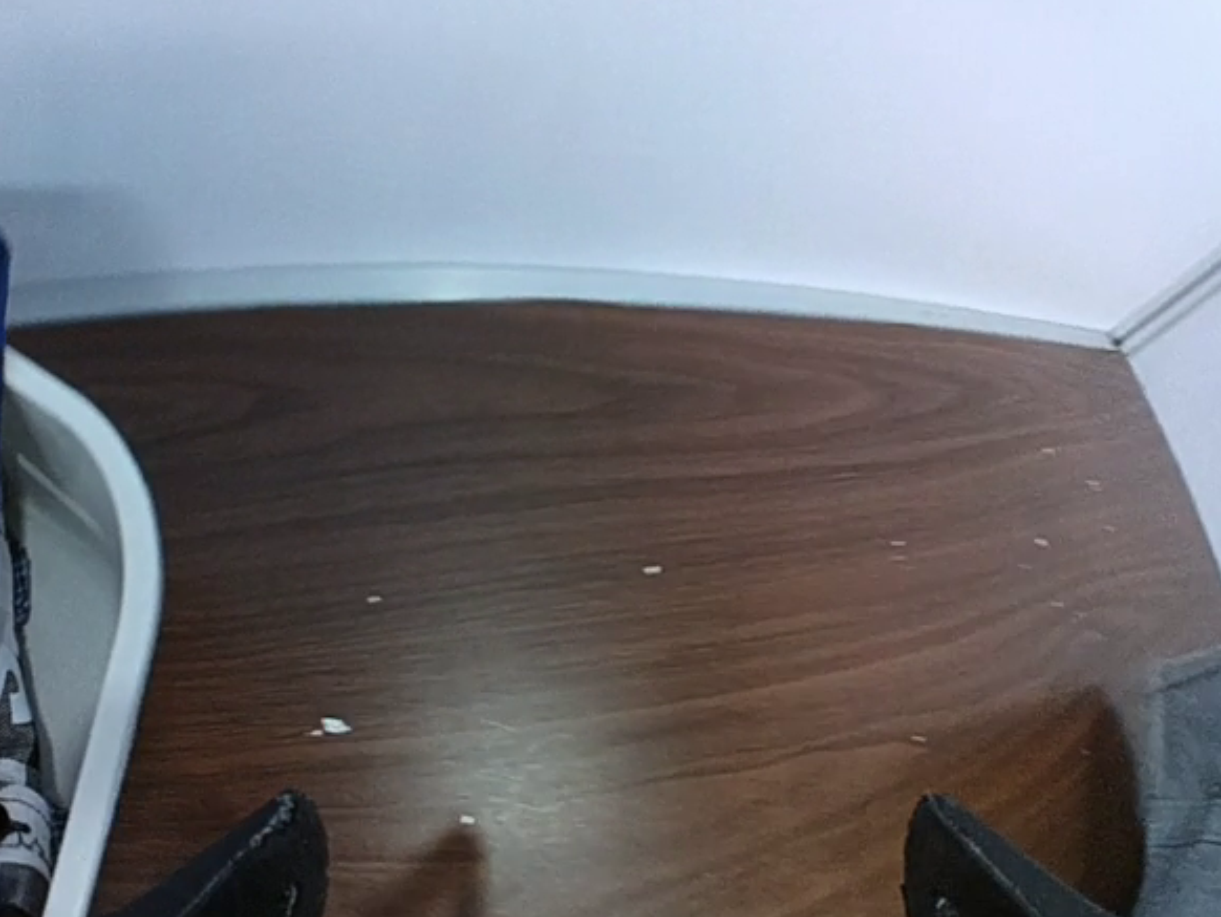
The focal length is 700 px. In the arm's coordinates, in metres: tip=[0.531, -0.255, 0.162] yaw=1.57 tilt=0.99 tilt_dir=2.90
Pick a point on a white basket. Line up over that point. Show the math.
White basket: pixel (82, 515)
Where the gripper would land: (460, 838)
Gap right in the image: about -0.141 m
Gap up in the image: about 0.080 m
Image right, in the arm's axes = (cos(yaw), sin(yaw)) = (cos(1.57), sin(1.57)) = (0.001, 1.000)
Image up, in the arm's axes = (-sin(yaw), cos(yaw)) = (-1.000, 0.001)
Move = gap right * image right + gap up * image up = -0.141 * (0.001, 1.000) + 0.080 * (-1.000, 0.001) = (-0.080, -0.141) m
New position = tip + move = (0.531, -0.255) + (-0.080, -0.141) = (0.451, -0.396) m
Distance to move = sqrt((-0.080)^2 + (-0.141)^2) = 0.162 m
Already lined up (within 0.02 m)? 0.162 >= 0.02, so no
